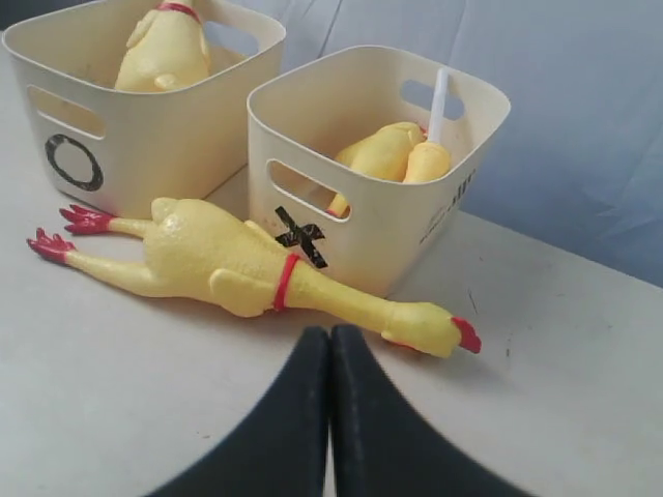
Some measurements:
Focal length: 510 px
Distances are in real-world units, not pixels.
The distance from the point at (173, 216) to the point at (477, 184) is 0.45 metres.
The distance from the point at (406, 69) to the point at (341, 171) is 0.25 metres.
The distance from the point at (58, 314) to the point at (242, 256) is 0.15 metres.
